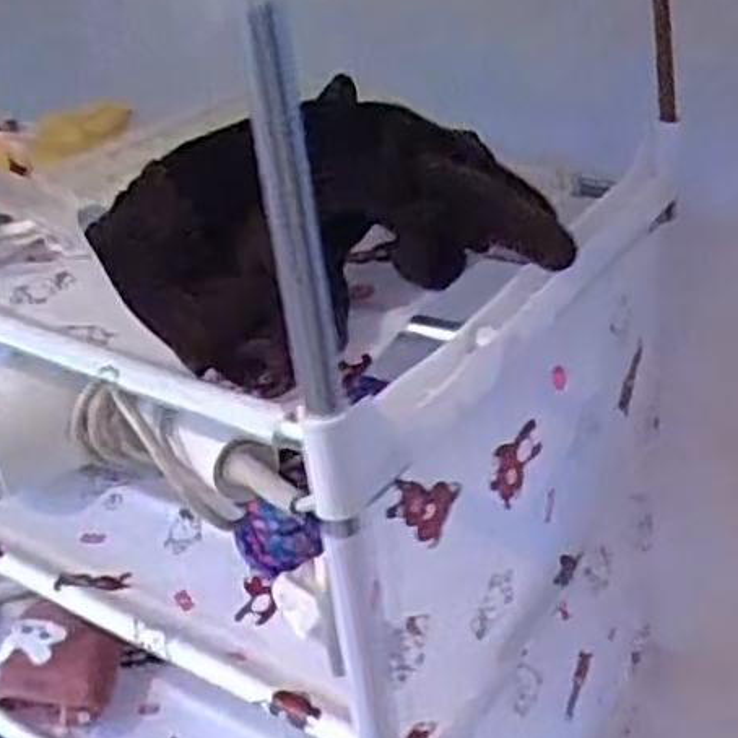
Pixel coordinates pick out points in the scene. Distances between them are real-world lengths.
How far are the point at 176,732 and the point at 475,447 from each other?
0.378 meters

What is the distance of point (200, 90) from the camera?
43.09 inches

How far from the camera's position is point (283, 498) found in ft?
1.418

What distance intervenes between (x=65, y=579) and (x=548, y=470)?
0.836 feet

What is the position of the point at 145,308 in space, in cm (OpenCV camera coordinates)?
(-7.8, -2.1, 35.3)

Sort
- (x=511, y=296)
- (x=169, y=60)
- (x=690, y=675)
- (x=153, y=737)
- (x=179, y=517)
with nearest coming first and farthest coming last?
(x=511, y=296) → (x=179, y=517) → (x=153, y=737) → (x=690, y=675) → (x=169, y=60)

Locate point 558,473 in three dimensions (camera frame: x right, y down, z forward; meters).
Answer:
(0.080, 0.044, 0.429)

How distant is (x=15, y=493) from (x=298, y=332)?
312mm

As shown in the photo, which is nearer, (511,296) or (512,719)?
(511,296)

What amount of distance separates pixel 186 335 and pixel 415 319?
8.8 cm

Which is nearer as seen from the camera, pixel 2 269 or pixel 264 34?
pixel 264 34

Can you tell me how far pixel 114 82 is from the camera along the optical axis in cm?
106.2

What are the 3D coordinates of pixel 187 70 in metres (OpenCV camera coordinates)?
(-0.185, -0.305, 1.034)

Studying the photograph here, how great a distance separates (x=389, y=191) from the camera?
0.377 meters

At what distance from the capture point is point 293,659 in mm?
451

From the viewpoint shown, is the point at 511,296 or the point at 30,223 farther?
the point at 30,223

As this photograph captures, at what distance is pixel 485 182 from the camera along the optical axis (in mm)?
389

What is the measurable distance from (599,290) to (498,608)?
13.9 cm

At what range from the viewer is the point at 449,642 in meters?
0.384

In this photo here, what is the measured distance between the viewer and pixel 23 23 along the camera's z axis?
952mm

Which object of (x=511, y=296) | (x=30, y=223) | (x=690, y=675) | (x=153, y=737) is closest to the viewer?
(x=511, y=296)

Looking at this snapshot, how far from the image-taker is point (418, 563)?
35.4cm

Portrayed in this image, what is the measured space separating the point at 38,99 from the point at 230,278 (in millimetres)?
855
